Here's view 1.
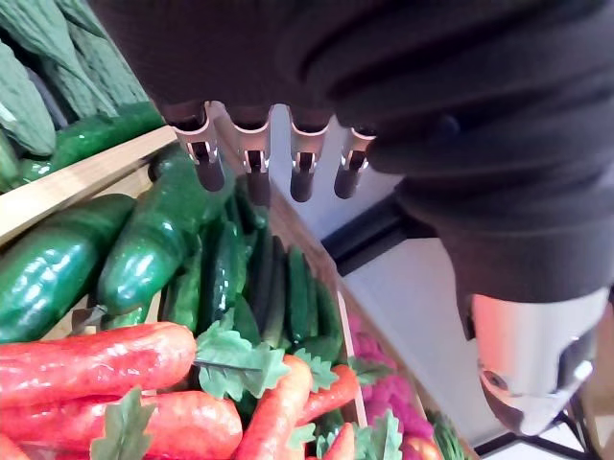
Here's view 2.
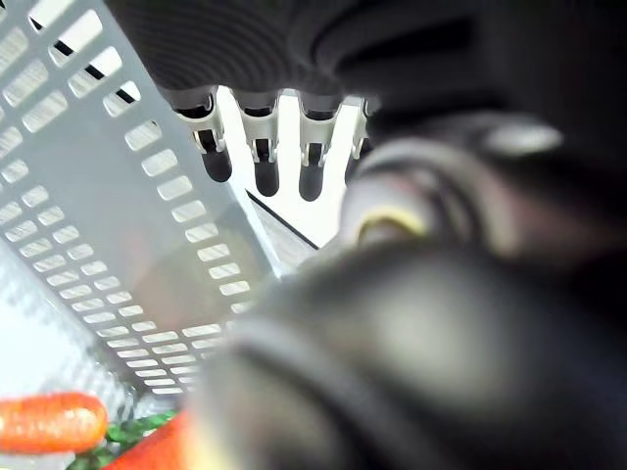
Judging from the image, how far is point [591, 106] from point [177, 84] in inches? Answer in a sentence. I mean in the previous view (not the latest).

The direct distance between point [591, 106] and point [177, 84] works out to 3.5 inches.

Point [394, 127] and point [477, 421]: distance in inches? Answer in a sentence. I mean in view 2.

The vector from point [394, 127] to point [477, 421] has a length of 3.3 inches.

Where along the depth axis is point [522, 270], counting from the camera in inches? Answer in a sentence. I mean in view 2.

The photo places point [522, 270] at a depth of 2.9 inches.

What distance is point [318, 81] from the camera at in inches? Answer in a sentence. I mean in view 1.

Along the camera's viewing axis, point [318, 81] is 2.6 inches out.

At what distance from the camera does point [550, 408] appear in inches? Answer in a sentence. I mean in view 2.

Along the camera's viewing axis, point [550, 408] is 2.5 inches out.

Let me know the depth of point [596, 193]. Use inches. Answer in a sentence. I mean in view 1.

From where the picture was taken, point [596, 193] is about 2.2 inches away.

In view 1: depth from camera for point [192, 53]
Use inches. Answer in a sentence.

Relative to the camera, point [192, 53] sits at a depth of 2.6 inches.

